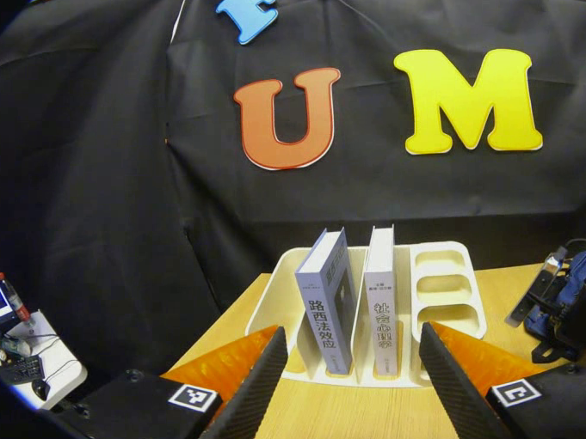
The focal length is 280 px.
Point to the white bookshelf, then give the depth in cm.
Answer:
(441, 289), 36.5 cm

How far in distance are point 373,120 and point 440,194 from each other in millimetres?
241

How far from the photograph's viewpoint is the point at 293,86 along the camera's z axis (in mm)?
591

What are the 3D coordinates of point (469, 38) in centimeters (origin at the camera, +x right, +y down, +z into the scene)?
(35.8, -47.4, 39.2)

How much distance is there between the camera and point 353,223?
0.643 metres

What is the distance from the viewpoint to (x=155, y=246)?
77.2cm

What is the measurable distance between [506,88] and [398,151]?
0.312 m

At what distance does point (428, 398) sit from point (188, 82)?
100.5cm

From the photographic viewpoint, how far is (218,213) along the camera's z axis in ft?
2.673

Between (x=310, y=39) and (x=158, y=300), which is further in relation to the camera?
(x=158, y=300)

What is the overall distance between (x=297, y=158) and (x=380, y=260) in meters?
0.412

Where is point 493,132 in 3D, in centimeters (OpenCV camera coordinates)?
(41.9, -21.9, 44.9)

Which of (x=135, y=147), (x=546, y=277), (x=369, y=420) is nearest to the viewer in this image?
(x=546, y=277)

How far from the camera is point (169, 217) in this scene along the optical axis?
80.9 cm

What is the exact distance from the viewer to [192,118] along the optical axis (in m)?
0.715

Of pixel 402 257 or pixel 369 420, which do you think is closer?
pixel 369 420

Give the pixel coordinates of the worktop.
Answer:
[342,433]

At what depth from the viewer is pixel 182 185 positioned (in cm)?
80.3

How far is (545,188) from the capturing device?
0.418m
